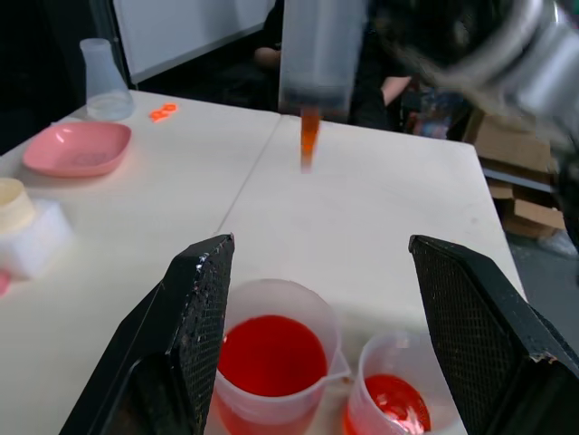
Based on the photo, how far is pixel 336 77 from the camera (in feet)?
0.562

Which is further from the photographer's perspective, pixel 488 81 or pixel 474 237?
pixel 474 237

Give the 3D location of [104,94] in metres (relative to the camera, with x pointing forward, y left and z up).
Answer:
(0.661, 0.346, 0.233)

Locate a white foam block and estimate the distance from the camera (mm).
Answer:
(32, 240), 386 mm

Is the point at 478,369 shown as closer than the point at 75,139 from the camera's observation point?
Yes

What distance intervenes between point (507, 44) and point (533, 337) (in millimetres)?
158

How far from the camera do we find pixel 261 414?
0.783 feet

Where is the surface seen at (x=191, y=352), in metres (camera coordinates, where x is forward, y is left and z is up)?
(0.065, 0.018, -0.025)

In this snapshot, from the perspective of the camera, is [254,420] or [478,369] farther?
[254,420]

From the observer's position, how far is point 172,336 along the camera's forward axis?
6.0 cm

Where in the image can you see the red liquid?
(270, 353)

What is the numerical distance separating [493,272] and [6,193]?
472 mm

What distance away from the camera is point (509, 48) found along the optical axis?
165mm

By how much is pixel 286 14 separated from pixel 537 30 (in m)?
0.119

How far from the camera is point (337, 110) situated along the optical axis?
181mm

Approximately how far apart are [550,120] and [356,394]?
0.217 meters

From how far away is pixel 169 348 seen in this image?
58 mm

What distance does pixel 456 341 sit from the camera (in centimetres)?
7.6

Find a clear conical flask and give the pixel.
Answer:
(100,81)

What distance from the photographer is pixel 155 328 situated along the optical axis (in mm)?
62

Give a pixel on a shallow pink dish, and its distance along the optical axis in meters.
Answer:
(78, 149), 0.589 meters
